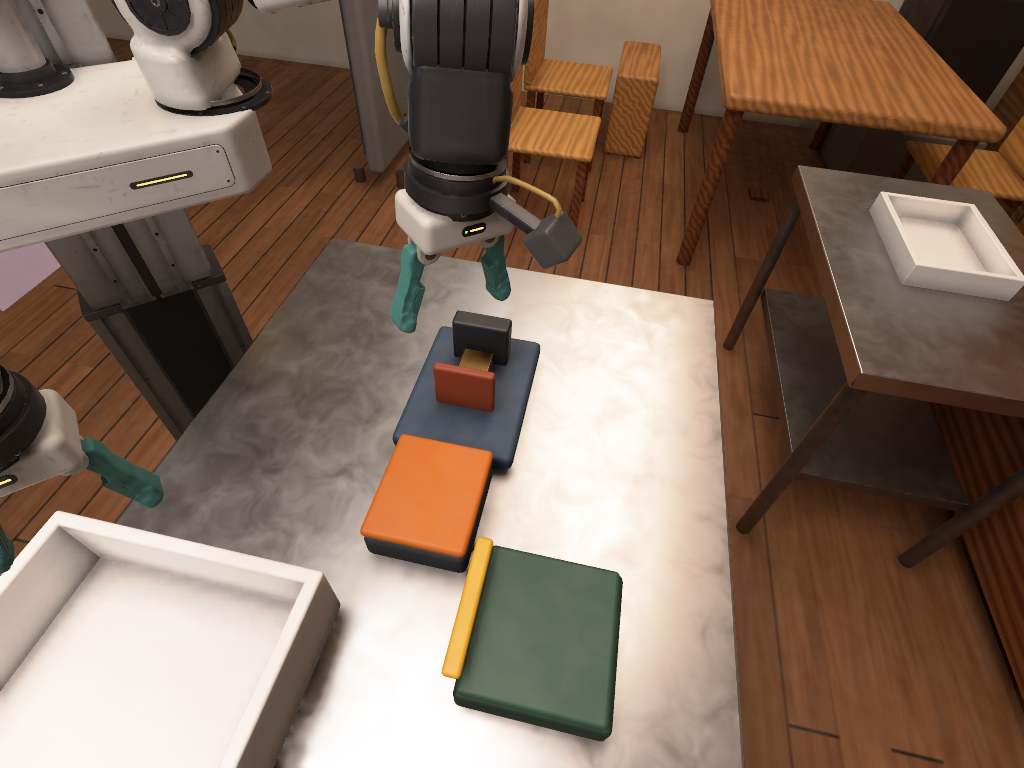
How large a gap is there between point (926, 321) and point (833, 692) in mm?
952

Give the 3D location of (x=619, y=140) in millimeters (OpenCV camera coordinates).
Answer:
(639, -1447, 3191)

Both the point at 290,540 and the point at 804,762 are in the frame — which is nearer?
the point at 290,540

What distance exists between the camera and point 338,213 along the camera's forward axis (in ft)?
8.924

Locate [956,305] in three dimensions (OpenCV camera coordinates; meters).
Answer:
(1.025, -0.181, 1.238)

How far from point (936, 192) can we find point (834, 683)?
1.420m

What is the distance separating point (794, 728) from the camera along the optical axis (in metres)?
1.319

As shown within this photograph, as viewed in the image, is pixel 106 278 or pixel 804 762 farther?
pixel 804 762

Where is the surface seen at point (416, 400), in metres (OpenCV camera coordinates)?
(-0.145, 0.025, 0.818)

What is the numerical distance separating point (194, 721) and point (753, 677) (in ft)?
4.378

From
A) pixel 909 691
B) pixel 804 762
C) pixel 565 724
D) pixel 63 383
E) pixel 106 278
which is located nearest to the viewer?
pixel 565 724

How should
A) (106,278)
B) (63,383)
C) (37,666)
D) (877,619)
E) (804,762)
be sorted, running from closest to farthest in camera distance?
1. (37,666)
2. (106,278)
3. (804,762)
4. (877,619)
5. (63,383)

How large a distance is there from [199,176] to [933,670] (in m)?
1.949

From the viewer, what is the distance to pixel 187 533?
2.279 feet

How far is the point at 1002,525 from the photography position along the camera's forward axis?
1422 millimetres

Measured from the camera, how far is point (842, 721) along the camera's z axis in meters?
1.333

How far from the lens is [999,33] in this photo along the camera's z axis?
2515 millimetres

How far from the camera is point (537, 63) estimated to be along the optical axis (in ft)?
9.492

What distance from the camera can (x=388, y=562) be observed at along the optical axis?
68.1 cm

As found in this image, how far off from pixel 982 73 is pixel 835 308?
8.180ft

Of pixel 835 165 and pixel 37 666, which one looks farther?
pixel 835 165

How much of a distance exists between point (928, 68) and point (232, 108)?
9.120 ft

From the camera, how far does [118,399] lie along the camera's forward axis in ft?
6.198
